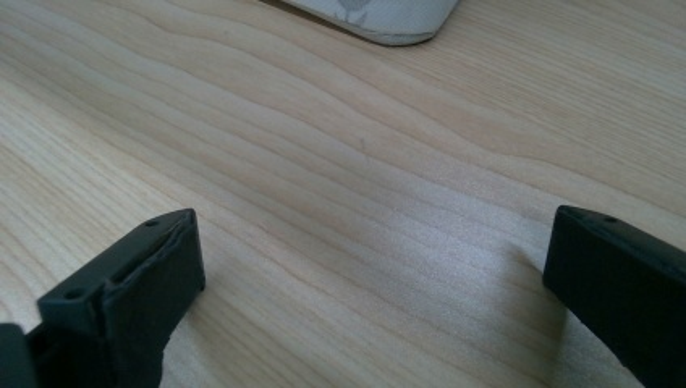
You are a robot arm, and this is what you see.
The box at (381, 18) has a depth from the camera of 12.6cm.
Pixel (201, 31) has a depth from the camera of 14.0cm.
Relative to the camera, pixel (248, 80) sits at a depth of 12.9cm.
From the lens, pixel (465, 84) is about 12.8cm away.
